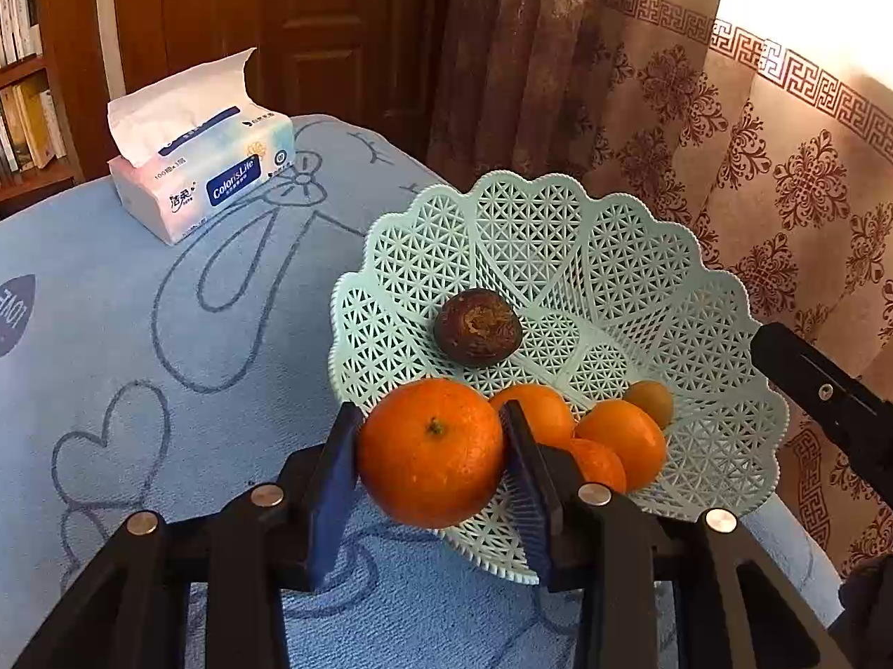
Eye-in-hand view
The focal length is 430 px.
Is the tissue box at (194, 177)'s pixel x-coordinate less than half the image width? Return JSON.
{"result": "yes"}
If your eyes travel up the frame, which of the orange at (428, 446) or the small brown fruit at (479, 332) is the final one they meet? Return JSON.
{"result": "the small brown fruit"}
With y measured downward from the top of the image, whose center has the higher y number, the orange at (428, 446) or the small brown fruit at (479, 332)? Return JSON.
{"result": "the orange"}
